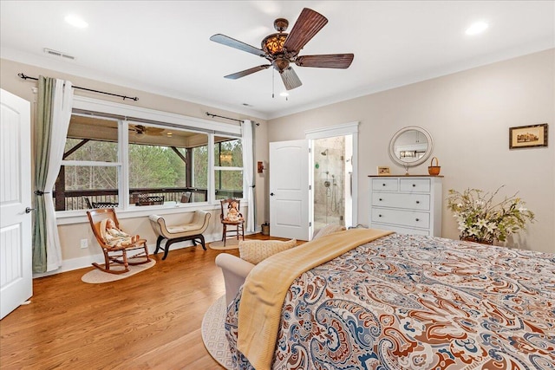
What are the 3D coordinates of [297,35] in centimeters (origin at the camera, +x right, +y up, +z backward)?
(16, 117, -194)

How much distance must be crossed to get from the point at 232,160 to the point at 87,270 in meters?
3.03

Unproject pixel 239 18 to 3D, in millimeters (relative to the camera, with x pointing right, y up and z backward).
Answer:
(-347, 1531, -2281)

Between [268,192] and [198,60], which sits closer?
[198,60]

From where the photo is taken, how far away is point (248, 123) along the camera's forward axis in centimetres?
519

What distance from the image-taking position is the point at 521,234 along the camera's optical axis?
285cm

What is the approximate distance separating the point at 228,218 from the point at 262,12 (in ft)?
10.9

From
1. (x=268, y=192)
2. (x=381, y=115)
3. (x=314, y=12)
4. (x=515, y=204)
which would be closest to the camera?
(x=314, y=12)

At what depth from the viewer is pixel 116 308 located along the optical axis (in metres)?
2.30

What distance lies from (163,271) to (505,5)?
4.48 meters

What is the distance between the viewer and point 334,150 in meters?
5.70

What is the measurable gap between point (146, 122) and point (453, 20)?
412cm

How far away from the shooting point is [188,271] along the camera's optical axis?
324 cm

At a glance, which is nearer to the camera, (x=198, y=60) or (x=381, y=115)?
(x=198, y=60)

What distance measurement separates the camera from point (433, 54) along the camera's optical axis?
295 cm

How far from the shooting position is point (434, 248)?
1.70 m

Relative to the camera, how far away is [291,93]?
4266 millimetres

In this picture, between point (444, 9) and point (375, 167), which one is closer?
point (444, 9)

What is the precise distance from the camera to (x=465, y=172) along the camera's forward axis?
3209 millimetres

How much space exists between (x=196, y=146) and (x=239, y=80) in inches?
68.7

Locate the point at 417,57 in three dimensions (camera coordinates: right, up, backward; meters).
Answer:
(1.71, 1.56, -3.03)

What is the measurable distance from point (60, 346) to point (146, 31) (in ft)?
9.16

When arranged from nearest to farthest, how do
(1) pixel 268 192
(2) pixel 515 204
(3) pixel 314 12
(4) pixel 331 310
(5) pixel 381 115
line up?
1. (4) pixel 331 310
2. (3) pixel 314 12
3. (2) pixel 515 204
4. (5) pixel 381 115
5. (1) pixel 268 192
